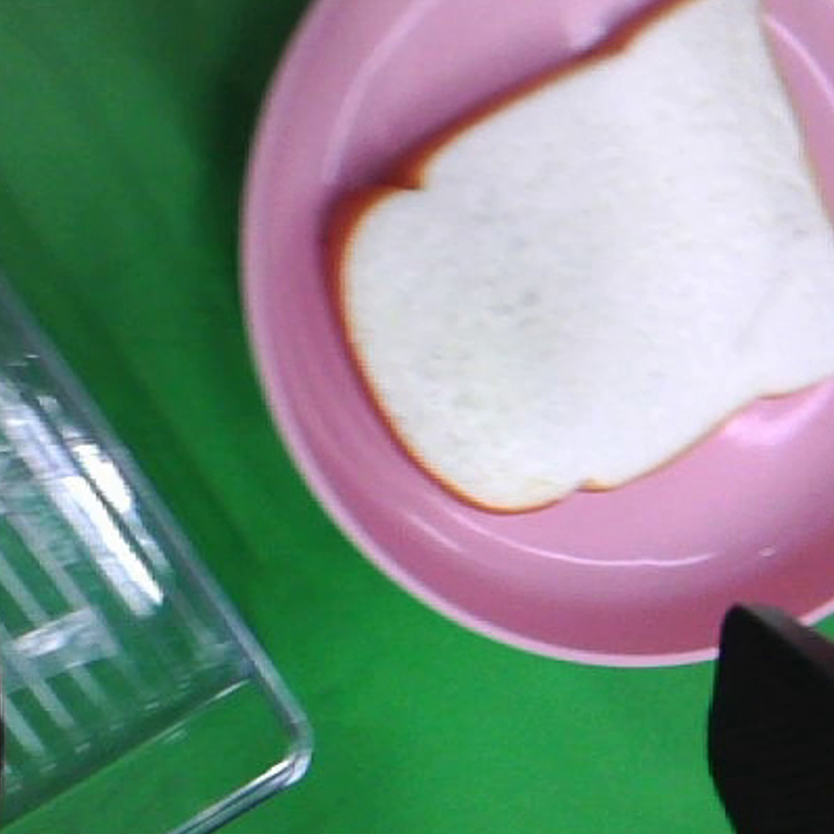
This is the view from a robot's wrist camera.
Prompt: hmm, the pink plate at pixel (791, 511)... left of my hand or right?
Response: right

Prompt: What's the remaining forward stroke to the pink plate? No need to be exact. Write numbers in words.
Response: one hundred sixty-eight millimetres

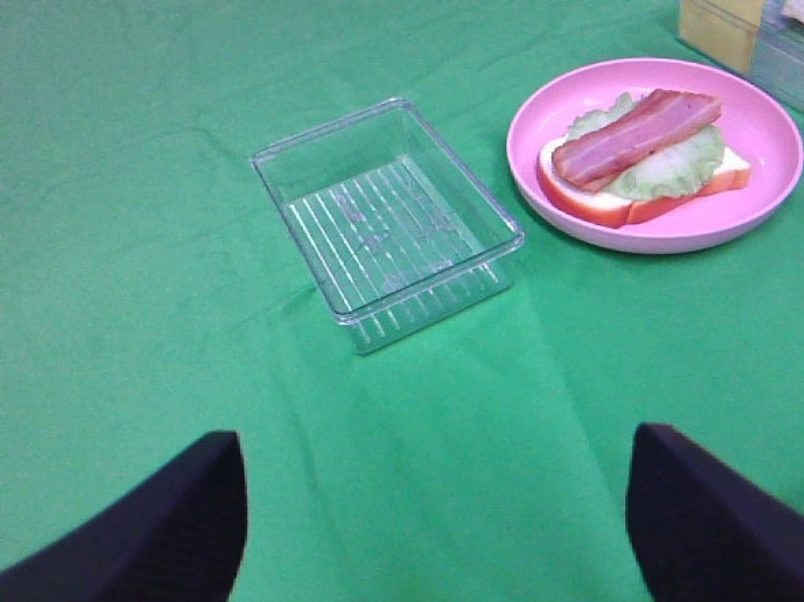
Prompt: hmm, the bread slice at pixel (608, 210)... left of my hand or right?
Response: right

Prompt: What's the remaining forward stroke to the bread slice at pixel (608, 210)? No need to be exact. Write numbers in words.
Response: three hundred sixty-four millimetres

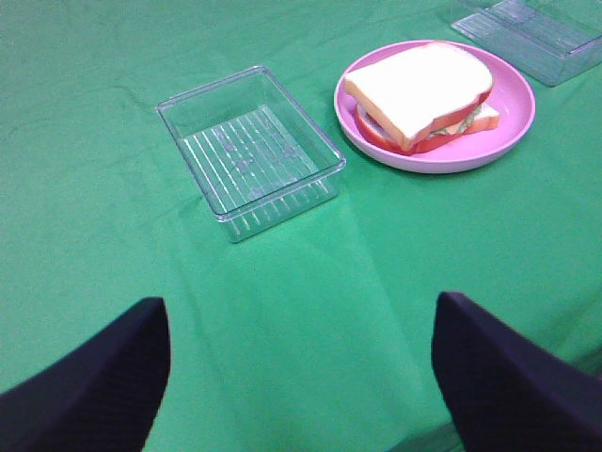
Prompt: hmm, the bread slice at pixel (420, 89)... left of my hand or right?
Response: right

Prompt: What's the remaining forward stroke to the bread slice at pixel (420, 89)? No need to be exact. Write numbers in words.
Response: three hundred ninety-five millimetres

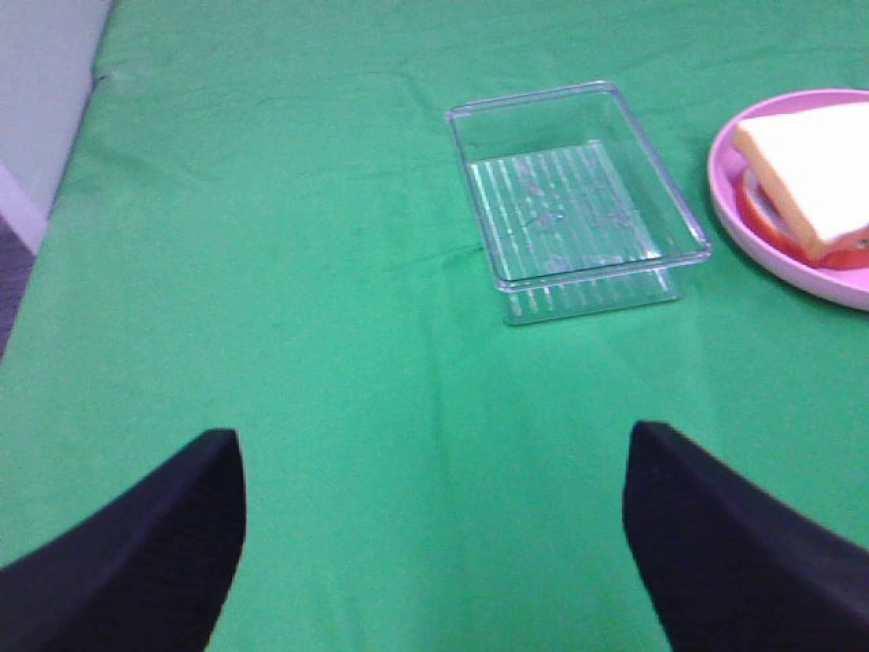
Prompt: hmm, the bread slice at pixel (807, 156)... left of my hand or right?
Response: right

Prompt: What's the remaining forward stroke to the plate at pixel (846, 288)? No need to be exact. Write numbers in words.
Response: two hundred seventy-nine millimetres

